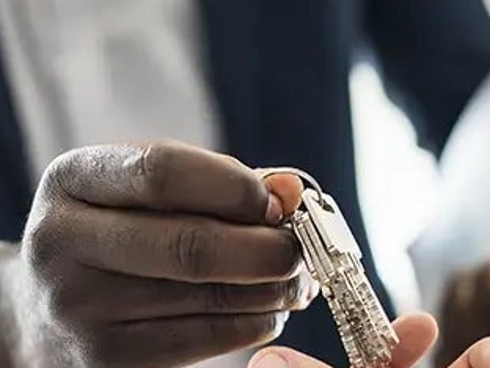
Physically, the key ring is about 3 cm in length.
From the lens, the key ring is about 65 cm away.
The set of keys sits 63 cm from the camera.
